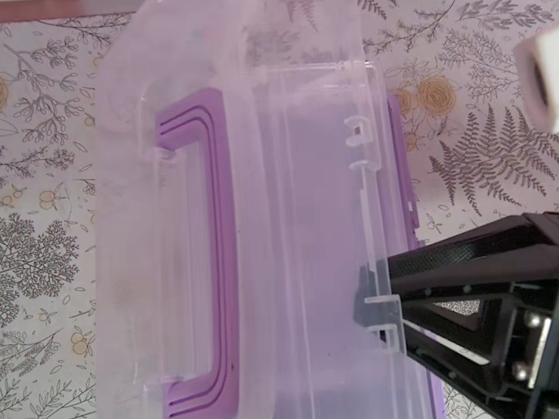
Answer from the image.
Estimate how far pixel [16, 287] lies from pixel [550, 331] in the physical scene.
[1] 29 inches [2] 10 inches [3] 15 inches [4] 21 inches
[3] 15 inches

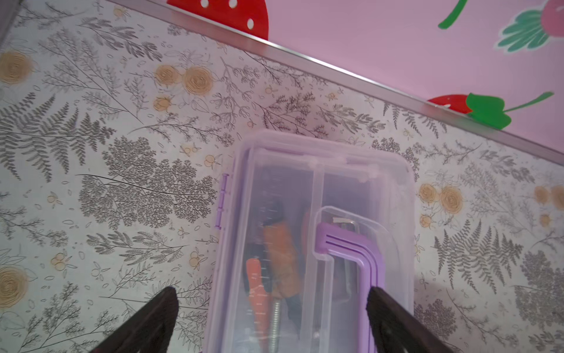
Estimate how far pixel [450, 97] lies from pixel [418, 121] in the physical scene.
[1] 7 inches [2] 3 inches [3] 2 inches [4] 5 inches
[2] 3 inches

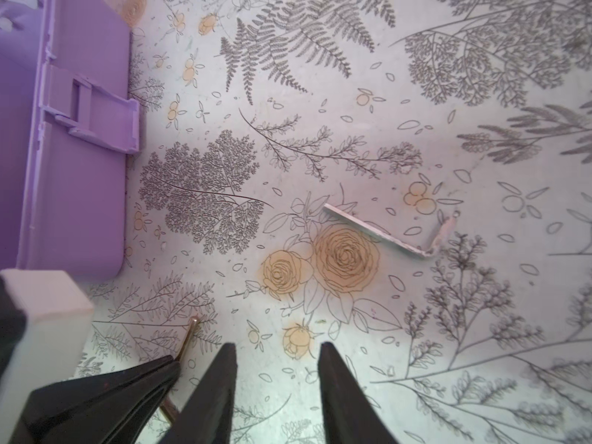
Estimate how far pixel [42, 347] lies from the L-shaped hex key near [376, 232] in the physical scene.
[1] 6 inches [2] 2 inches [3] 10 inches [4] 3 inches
[1] 6 inches

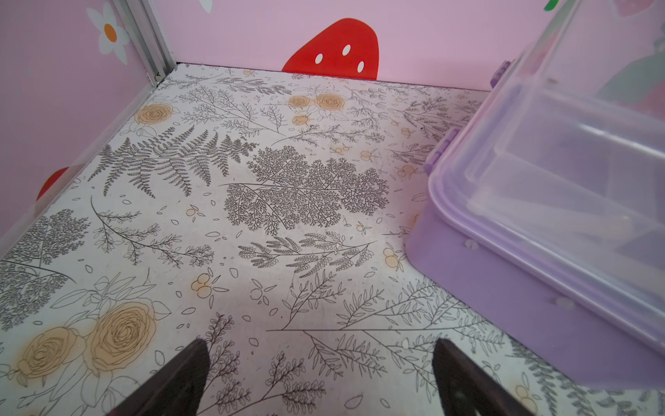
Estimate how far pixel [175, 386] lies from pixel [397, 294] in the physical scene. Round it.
6 inches.

